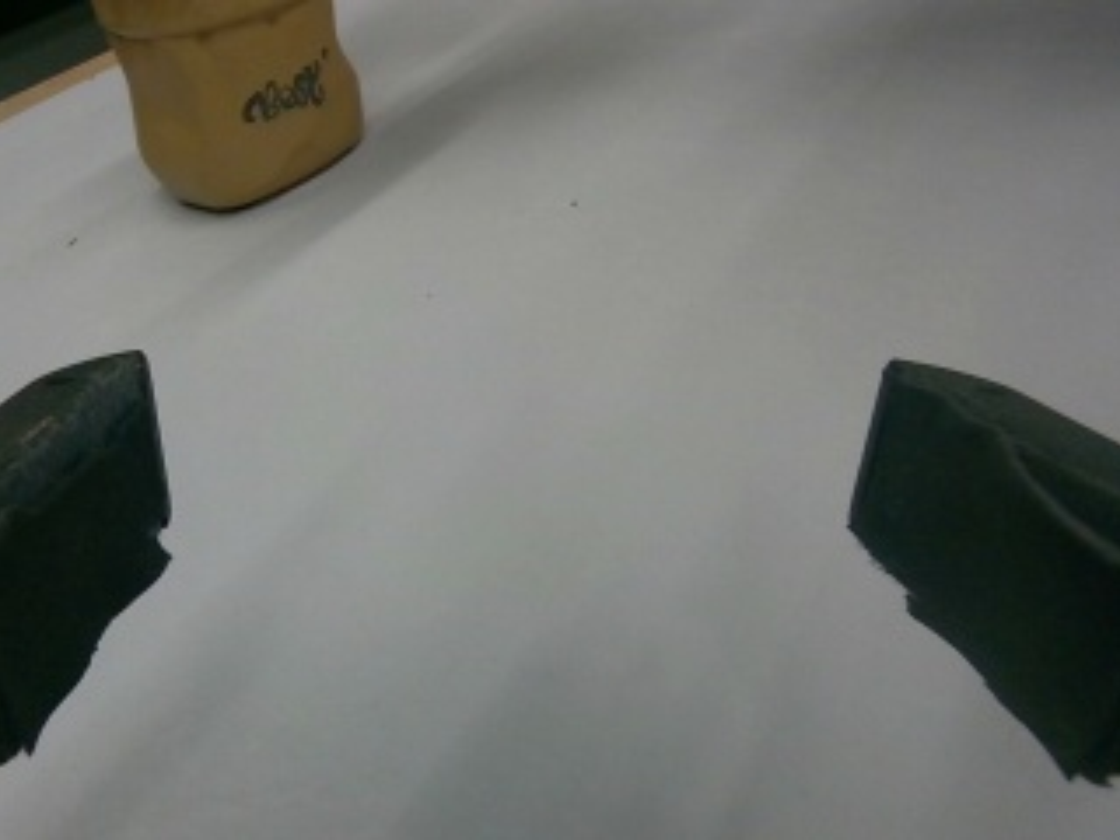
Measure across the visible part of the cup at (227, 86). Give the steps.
Physical size ≈ 7.5 cm
Endpoints: (133, 115), (340, 53)
Size in pixels = √((340 - 133)² + (115 - 53)²) = 216 px
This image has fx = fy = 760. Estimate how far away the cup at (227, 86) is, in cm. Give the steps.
Distance from the camera = focal length × physical size / size in pixels = 760 × 7.5 / 216 = 26.4 cm
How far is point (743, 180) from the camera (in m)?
0.239
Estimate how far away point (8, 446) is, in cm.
7.4
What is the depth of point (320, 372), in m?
0.203
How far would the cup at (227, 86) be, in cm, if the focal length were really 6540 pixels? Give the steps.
Distance from the camera = focal length × physical size / size in pixels = 6540 × 7.5 / 216 = 227.1 cm
